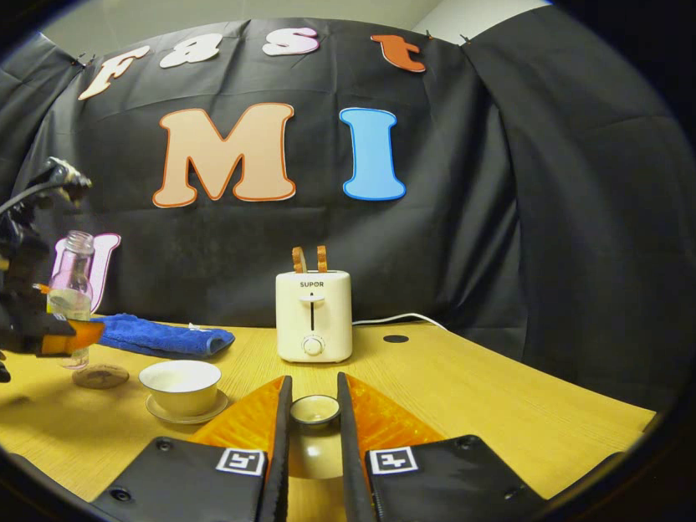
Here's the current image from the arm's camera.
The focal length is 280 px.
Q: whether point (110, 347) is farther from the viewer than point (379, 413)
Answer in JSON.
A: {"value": true}
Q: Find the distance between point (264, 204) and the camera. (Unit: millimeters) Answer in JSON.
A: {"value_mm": 683}
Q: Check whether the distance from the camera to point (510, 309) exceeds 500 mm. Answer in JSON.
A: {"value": true}
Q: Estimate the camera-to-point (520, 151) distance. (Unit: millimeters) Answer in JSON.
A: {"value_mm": 656}
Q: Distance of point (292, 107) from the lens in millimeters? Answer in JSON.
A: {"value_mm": 657}
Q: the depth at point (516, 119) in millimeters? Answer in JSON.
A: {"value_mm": 646}
